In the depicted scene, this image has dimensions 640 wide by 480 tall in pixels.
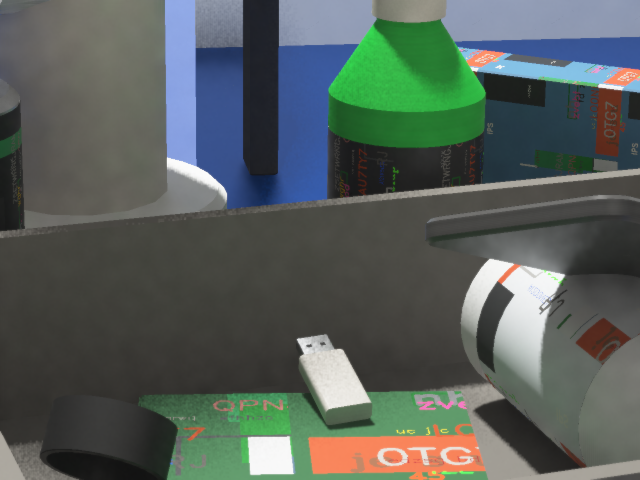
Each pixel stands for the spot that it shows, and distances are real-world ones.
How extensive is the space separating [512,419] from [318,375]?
8.2 cm

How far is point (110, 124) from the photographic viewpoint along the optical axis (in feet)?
3.040

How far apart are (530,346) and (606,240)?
7.6cm

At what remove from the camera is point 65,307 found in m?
0.800

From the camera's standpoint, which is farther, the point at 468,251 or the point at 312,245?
the point at 312,245

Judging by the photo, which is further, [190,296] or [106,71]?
[106,71]

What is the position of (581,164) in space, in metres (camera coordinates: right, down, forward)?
(0.117, -0.034, 0.965)

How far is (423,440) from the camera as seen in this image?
756 millimetres

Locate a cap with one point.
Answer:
(107,438)

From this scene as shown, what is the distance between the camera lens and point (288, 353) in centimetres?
83.8

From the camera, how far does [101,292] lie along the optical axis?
2.635ft

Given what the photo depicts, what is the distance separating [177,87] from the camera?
2.708 metres

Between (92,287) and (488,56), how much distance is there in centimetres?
27.5

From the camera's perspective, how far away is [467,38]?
445.2 centimetres

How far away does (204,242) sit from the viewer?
811mm

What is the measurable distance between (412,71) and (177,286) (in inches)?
5.10

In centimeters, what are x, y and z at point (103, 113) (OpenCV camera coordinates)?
(-9.3, -5.4, 92.4)

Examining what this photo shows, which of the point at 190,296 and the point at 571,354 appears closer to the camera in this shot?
the point at 571,354
